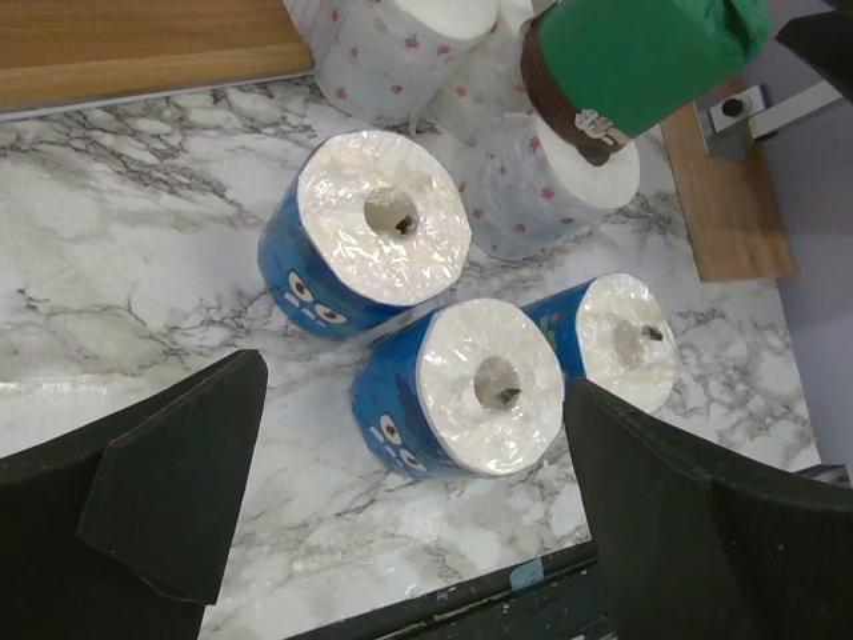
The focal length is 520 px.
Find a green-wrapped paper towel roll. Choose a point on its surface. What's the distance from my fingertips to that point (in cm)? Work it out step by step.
Where the fingertips would meet: pixel (407, 392), depth ≈ 14.9 cm
Green-wrapped paper towel roll: pixel (608, 66), depth ≈ 32.5 cm
Ahead = object depth - fingertip depth = 32.5 - 14.9 = 17.6 cm
Right of the fingertips ≈ 11.8 cm
Down from the fingertips ≈ -18.2 cm
Total distance = √(ahead² + right² + down²) = √(17.6² + 11.8² + (-18.2)²) = 27.9 cm
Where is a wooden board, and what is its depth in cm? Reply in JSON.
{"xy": [67, 50], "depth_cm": 31.6}
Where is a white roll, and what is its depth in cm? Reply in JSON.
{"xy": [395, 50], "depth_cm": 35.8}
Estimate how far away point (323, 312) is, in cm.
32.6
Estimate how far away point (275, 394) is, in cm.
35.0
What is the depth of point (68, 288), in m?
0.301
